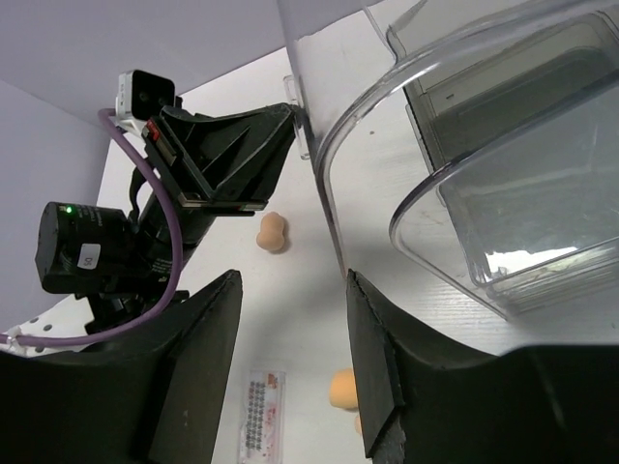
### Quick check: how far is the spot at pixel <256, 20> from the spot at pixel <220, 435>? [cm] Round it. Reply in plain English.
The segment joining the spot at pixel <256, 20> and the spot at pixel <220, 435> has a length of 64 centimeters.

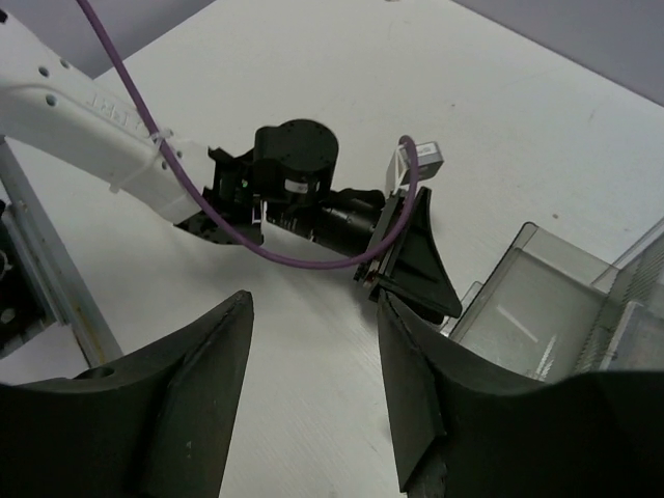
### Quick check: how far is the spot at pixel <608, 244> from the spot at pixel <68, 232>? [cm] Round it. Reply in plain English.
The segment joining the spot at pixel <608, 244> and the spot at pixel <68, 232> has a length of 69 centimeters.

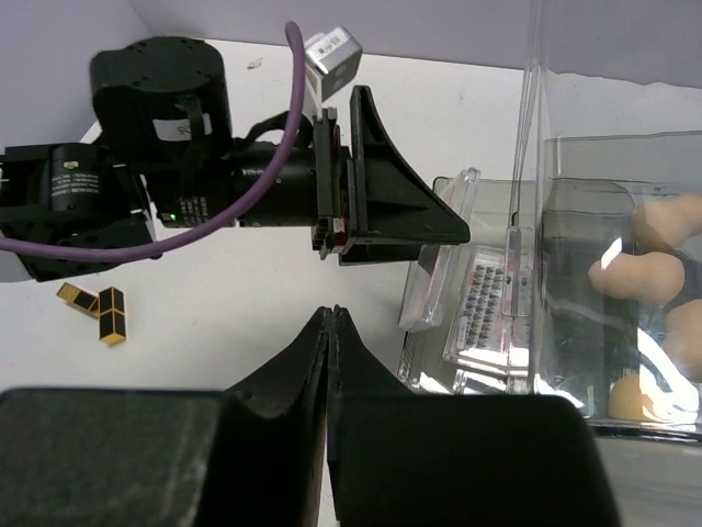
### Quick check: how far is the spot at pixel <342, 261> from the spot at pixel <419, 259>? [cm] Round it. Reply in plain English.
The segment joining the spot at pixel <342, 261> and the spot at pixel <419, 259> has a length of 6 centimeters.

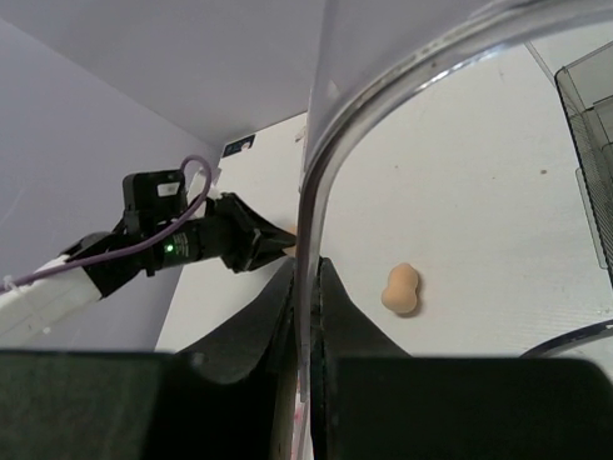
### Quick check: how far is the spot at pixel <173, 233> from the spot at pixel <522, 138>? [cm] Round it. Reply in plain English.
The segment joining the spot at pixel <173, 233> and the spot at pixel <522, 138> has a length of 42 centimeters.

